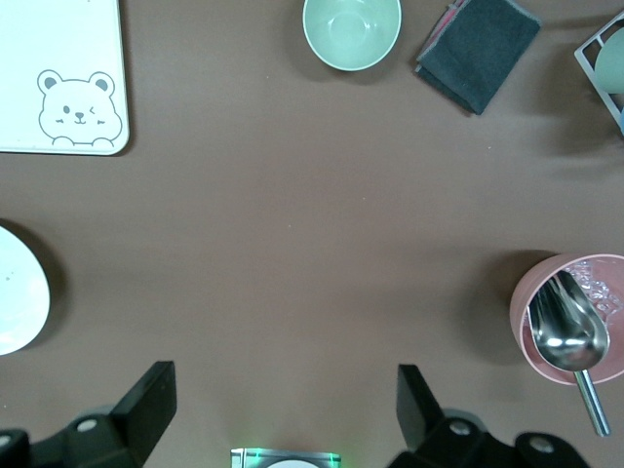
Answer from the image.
At which pixel can you see a metal scoop, and how far away, in metres? (Use 'n/a' if it's out of view.)
(x=565, y=336), 0.54 m
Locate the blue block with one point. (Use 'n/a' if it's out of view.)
n/a
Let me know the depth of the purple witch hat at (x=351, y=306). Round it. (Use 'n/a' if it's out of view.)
n/a
Estimate, in the real 3D scene, the distance from pixel (x=288, y=310) to pixel (x=586, y=115). Round it.
Straight line: 0.52 m.
